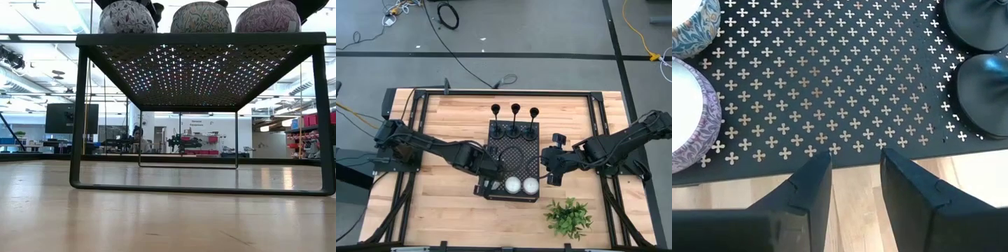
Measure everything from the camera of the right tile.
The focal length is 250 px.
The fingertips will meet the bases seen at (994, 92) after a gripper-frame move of 105 mm right, 9 mm up and 78 mm forward.
